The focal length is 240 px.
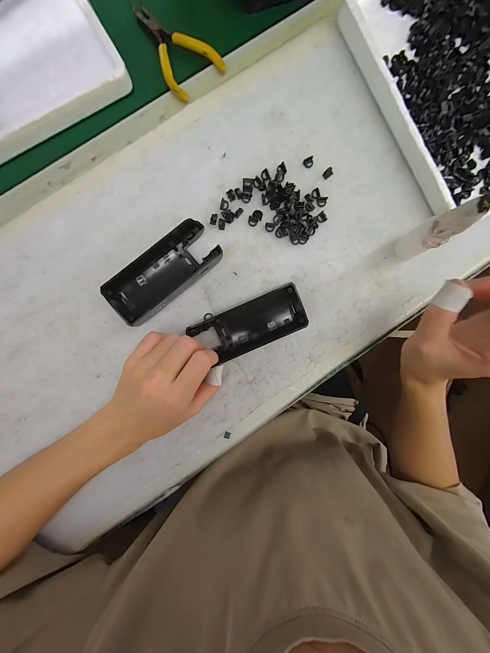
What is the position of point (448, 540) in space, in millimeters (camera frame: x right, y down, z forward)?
(172, 181, 200)

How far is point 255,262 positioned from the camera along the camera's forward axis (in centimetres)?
24.2

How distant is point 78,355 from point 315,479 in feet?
0.880

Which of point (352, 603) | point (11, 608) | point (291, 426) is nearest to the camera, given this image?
point (352, 603)

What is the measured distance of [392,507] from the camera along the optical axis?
0.808 ft

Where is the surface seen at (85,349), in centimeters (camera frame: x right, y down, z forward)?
(-15.8, 2.3, 23.3)

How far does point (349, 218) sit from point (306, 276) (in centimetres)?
7.7

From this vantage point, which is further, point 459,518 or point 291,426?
point 291,426

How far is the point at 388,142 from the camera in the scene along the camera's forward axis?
0.249 m

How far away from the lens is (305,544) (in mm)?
180

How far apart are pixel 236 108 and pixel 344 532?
0.399 meters

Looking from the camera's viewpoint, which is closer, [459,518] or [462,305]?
[462,305]

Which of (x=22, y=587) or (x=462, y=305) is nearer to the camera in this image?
(x=462, y=305)

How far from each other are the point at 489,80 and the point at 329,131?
164 millimetres

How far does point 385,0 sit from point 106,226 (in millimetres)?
350

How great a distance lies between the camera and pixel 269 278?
24.1 centimetres

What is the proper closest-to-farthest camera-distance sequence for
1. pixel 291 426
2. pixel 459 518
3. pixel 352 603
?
pixel 352 603 < pixel 459 518 < pixel 291 426

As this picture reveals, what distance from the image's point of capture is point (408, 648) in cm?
13.4

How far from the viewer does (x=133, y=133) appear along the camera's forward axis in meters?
0.241

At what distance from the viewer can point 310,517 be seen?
20.0 cm

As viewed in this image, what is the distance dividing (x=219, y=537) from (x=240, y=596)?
45mm

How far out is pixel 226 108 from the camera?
0.776ft

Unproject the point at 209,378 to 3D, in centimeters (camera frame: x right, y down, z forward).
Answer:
(-3.3, 4.9, 22.2)
